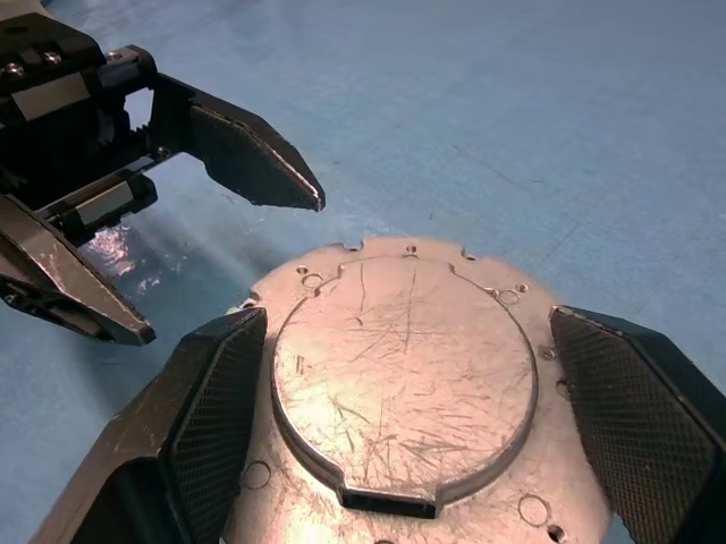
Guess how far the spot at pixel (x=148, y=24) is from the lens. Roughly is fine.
The spot at pixel (x=148, y=24) has a depth from the camera of 46 centimeters.
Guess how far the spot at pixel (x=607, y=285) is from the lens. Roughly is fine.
The spot at pixel (x=607, y=285) has a depth from the camera of 17 centimeters.
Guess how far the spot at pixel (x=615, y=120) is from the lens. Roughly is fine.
The spot at pixel (x=615, y=120) has a depth from the camera of 23 centimeters.
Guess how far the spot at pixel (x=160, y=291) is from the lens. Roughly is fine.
The spot at pixel (x=160, y=291) has a depth from the camera of 20 centimeters.
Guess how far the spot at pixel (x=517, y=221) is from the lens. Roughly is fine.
The spot at pixel (x=517, y=221) has a depth from the camera of 20 centimeters.
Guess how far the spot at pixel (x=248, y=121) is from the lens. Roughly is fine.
The spot at pixel (x=248, y=121) has a depth from the camera of 14 centimeters.
